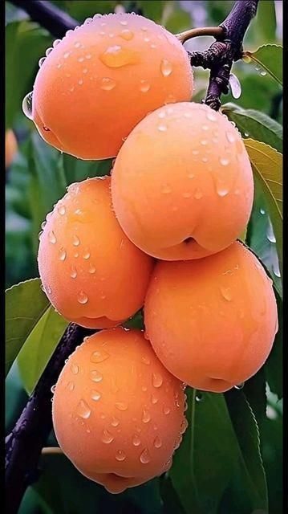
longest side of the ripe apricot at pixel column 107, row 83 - 0.05 m
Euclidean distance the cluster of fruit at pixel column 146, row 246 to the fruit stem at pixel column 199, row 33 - 0.08 m
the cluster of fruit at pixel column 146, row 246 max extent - 0.13 m
